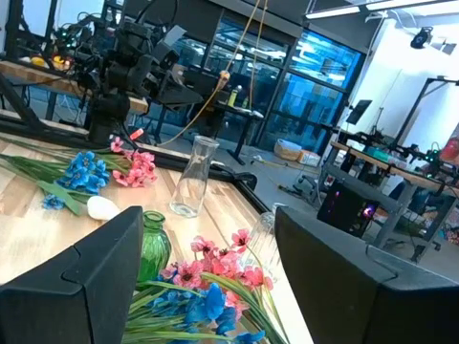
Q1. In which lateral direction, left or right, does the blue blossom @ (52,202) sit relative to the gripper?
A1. left

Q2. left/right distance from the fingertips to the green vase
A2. left: 1.7 in

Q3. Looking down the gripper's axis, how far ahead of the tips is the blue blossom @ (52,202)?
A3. about 10.4 in

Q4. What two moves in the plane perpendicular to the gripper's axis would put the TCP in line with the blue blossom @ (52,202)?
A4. left: 7.3 in and down: 4.9 in

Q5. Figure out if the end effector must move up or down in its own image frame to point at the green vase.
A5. down

